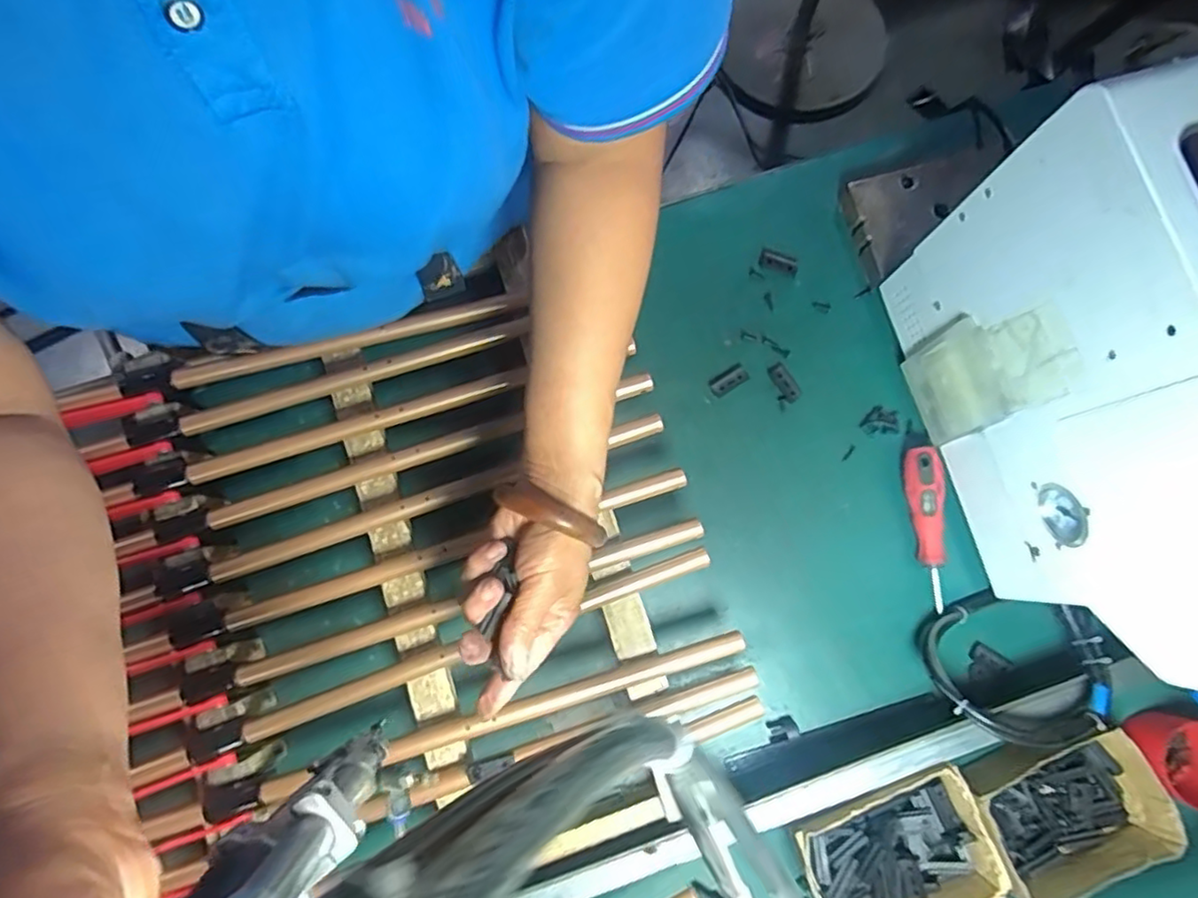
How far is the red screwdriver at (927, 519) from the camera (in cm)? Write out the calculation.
Edges: (919, 446), (938, 614)
Real size parallel to the image plane: about 14.9 cm
Size in the image = sqrt((938 - 919)^2 + (614 - 446)^2) = 169 px
Focal length: about 650 px
Depth = focal length * real size / size in the image = 650 * 14.9 / 169 = 57.3 cm
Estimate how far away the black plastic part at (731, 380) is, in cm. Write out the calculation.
Edges: (710, 391), (745, 369)
Real size parallel to the image plane: about 3.9 cm
Size in the image = sqrt((745 - 710)^2 + (391 - 369)^2) = 41 px
Depth = focal length * real size / size in the image = 650 * 3.9 / 41 = 61.8 cm
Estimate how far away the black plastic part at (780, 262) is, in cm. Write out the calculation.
Edges: (758, 257), (798, 268)
Real size parallel to the image plane: about 4.0 cm
Size in the image = sqrt((798 - 758)^2 + (268 - 257)^2) = 41 px
Depth = focal length * real size / size in the image = 650 * 4.0 / 41 = 63.4 cm
